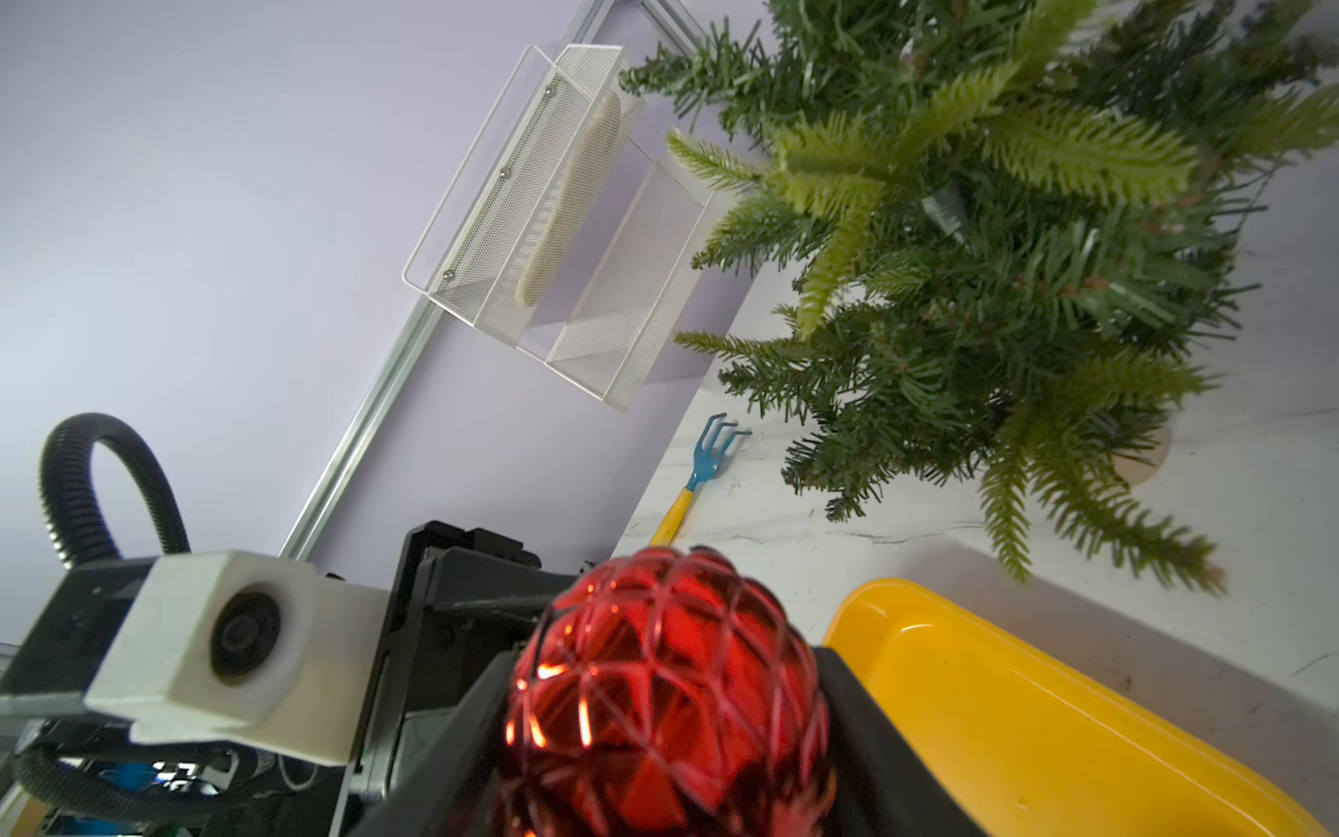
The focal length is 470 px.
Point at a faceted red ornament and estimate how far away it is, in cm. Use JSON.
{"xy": [667, 710], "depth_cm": 6.3}
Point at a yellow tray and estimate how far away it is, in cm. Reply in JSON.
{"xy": [1048, 757], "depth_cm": 29.1}
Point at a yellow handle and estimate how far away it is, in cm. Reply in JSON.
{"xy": [685, 498], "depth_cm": 65.1}
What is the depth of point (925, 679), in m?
0.36
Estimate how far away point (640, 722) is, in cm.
6.3
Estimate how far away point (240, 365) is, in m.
0.53
